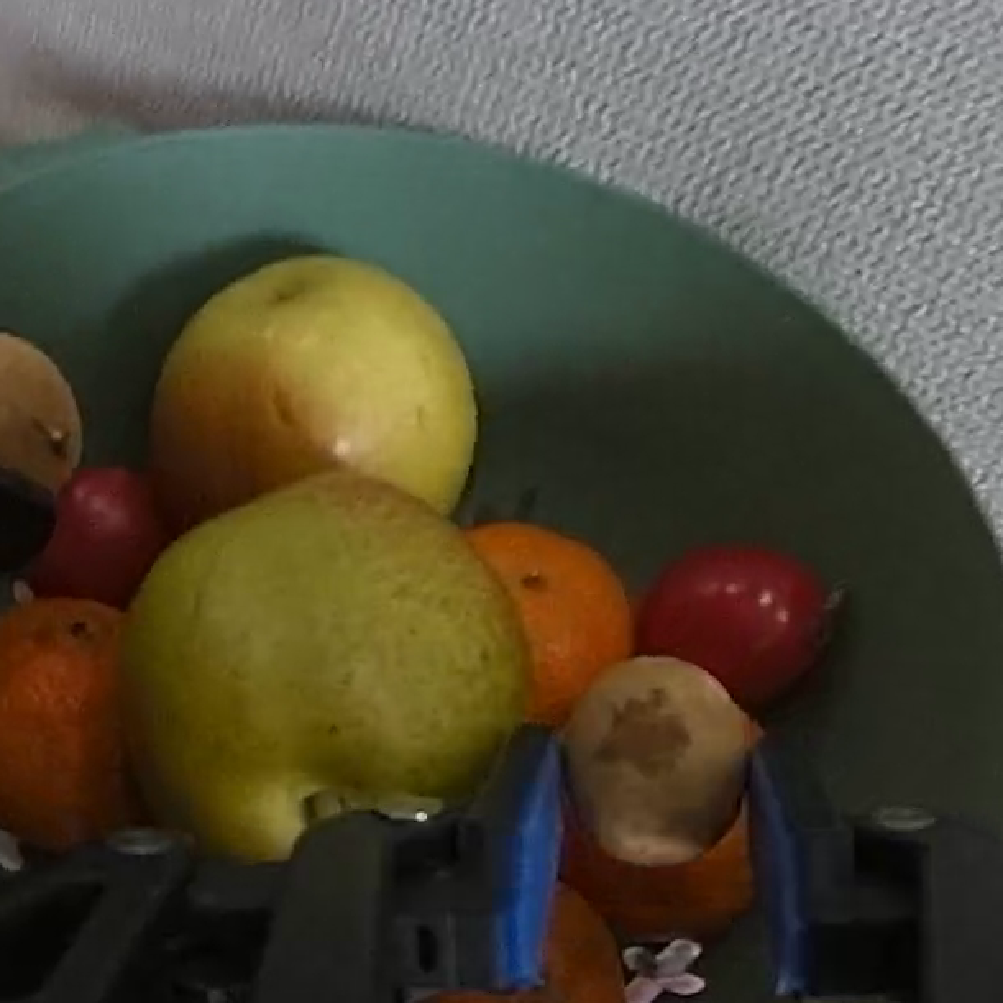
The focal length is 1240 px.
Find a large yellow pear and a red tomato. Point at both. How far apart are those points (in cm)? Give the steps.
Large yellow pear: pixel (325, 650), depth ≈ 15.2 cm
Red tomato: pixel (744, 613), depth ≈ 21.9 cm
Difference in the image plane ≈ 5.8 cm
Depth difference = 21.9 - 15.2 = 6.7 cm
Distance = √(difference in the image plane² + depth difference²) = √(5.8² + 6.7²) = 8.9 cm
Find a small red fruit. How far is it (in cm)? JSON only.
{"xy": [105, 539], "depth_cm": 20.3}
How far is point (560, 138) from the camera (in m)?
0.238
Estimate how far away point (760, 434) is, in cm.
23.3
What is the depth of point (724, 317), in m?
0.232
